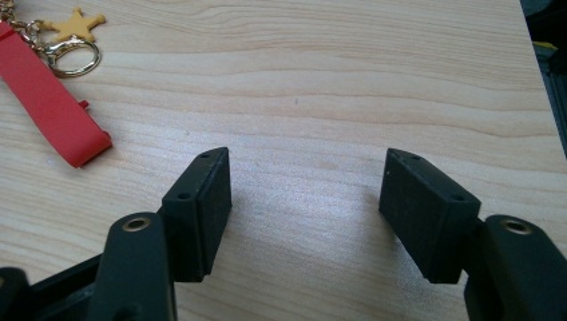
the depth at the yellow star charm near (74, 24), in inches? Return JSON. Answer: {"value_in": 6.1}
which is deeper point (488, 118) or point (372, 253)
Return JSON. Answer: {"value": "point (488, 118)"}
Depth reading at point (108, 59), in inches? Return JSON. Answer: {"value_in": 5.7}
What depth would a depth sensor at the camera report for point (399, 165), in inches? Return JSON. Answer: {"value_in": 3.3}
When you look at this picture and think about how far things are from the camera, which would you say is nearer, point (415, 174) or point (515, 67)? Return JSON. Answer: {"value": "point (415, 174)"}
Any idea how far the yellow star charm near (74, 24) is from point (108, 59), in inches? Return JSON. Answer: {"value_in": 1.4}
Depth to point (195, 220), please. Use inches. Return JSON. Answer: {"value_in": 2.6}
